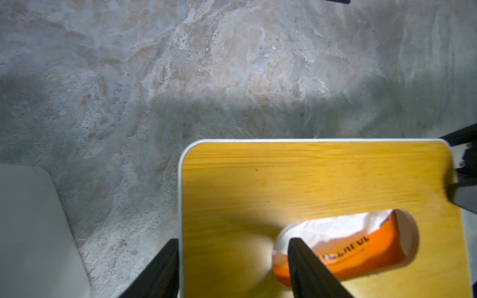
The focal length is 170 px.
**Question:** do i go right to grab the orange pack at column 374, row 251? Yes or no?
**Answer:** yes

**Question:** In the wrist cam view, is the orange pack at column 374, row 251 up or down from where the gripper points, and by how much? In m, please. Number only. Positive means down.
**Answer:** +0.021

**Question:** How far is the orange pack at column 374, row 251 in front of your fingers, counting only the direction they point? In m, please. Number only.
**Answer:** 0.011

